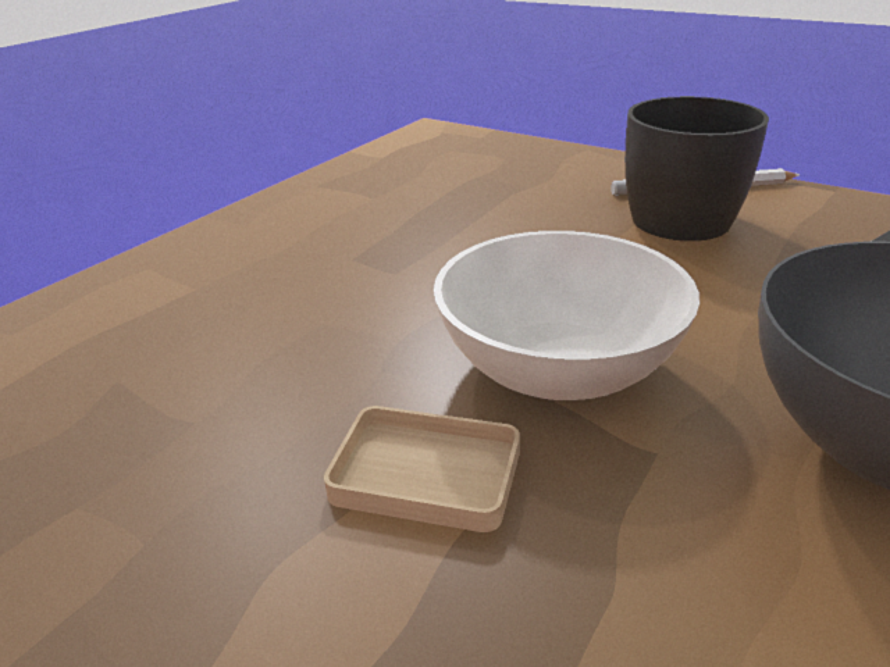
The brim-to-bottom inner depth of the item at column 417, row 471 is 0.8 cm.
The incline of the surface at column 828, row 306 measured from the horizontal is 64°.
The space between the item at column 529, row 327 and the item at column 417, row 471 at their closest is 1.6 cm.
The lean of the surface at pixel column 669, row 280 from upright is 14°.
